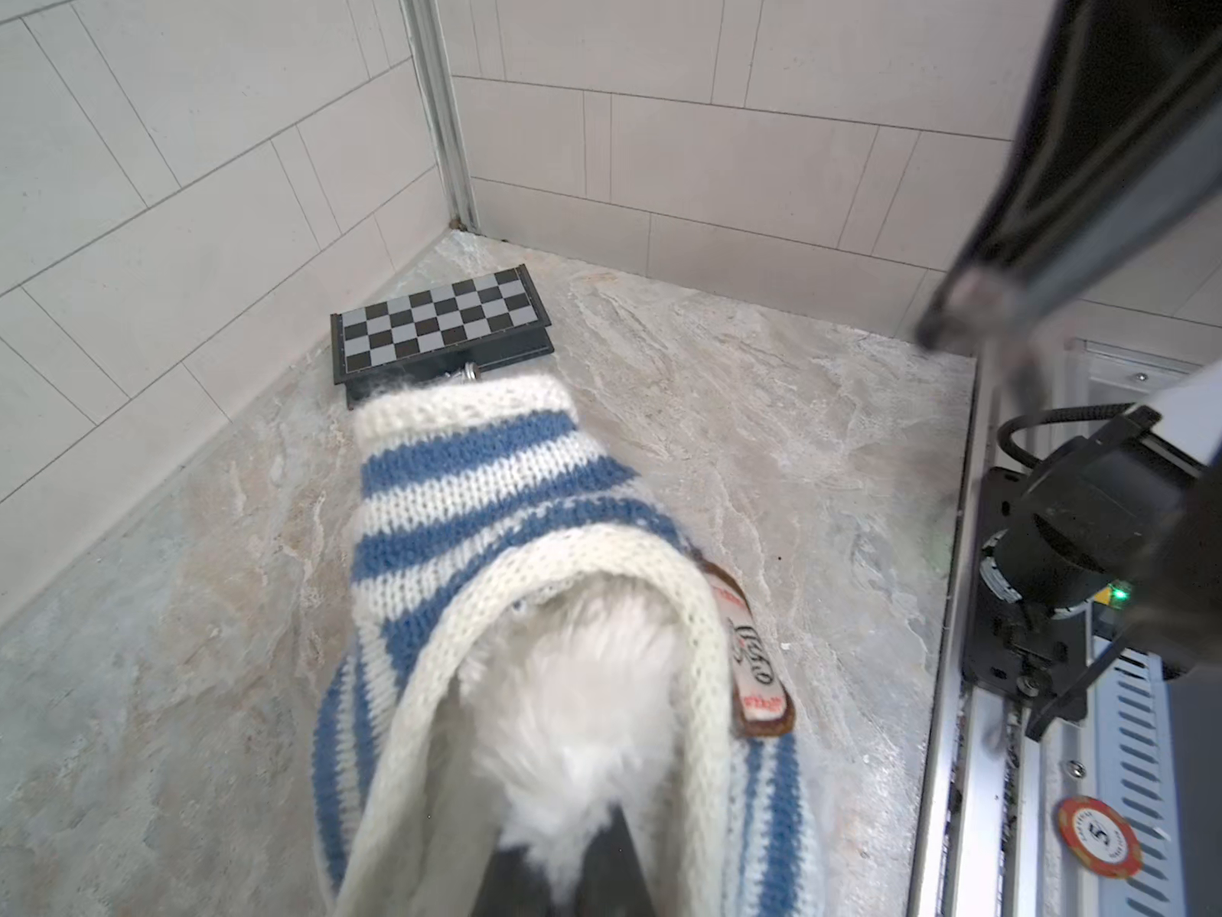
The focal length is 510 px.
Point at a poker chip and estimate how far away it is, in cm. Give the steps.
Position in the image: (1099, 835)
Endpoints: (1075, 856), (1124, 818)
Size in the image = sqrt((1124 - 1075)^2 + (856 - 818)^2) = 62 px
True size: about 4.0 cm
Depth = focal length * true size / size in the image = 510 * 4.0 / 62 = 32.9 cm
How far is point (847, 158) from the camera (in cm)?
54.5
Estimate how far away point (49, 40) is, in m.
0.394
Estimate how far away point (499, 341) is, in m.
0.586
